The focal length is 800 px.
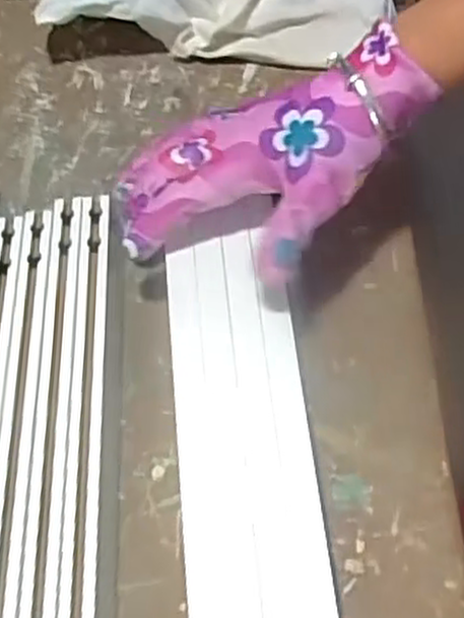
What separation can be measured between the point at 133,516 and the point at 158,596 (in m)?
0.040

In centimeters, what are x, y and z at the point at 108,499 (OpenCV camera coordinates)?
(-6.2, 9.5, 41.6)

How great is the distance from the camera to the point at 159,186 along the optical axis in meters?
0.437

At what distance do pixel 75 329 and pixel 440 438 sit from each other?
0.660 ft

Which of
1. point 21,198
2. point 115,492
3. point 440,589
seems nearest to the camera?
point 440,589

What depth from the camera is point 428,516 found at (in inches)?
15.59

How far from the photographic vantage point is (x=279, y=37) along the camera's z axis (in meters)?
0.552

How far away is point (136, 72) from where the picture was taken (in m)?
0.568

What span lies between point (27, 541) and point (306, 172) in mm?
226

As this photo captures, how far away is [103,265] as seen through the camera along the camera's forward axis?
44.9 cm

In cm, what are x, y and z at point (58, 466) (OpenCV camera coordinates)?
(-8.8, 7.9, 42.0)

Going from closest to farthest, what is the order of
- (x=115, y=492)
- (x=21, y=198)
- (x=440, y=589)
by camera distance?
(x=440, y=589)
(x=115, y=492)
(x=21, y=198)

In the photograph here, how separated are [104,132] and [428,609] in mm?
351

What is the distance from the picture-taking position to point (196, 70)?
1.841 ft

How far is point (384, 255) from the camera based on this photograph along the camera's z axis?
1.514ft

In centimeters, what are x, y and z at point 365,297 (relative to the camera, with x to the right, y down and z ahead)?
(7.6, -0.7, 45.7)

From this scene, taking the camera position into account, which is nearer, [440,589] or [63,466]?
[440,589]

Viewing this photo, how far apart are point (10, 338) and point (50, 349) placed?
0.022 meters

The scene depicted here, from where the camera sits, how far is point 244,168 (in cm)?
40.2

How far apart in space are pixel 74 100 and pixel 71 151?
48 millimetres

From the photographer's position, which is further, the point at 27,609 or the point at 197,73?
the point at 197,73

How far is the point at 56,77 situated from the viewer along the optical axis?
22.54 inches

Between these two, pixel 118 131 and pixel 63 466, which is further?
pixel 118 131
